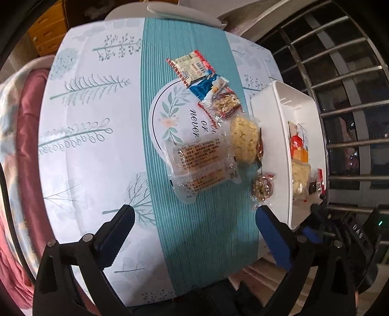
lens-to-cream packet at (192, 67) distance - 25.0 centimetres.
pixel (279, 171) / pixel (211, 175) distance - 15.2 centimetres.
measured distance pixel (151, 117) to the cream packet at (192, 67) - 13.4 centimetres.
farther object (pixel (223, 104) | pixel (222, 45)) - Pixel (222, 45).
